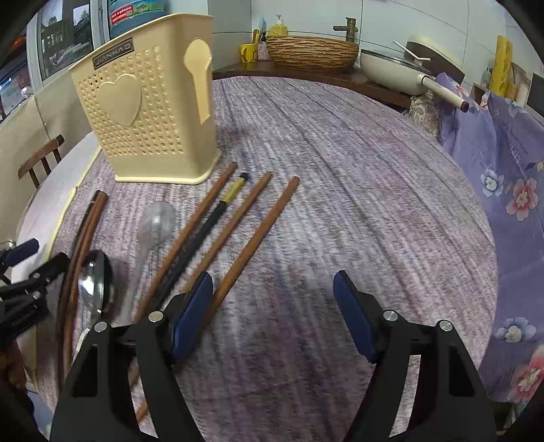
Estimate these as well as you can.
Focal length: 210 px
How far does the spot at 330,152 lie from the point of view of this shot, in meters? Approximately 0.229 m.
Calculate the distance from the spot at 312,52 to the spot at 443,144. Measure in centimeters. Approximately 53.8 cm.
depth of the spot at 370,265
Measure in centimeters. Approximately 13.6 cm.
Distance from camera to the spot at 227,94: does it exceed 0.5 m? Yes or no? No.
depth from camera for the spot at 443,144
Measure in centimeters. Approximately 47.7 cm.
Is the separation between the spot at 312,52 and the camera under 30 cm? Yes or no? No.
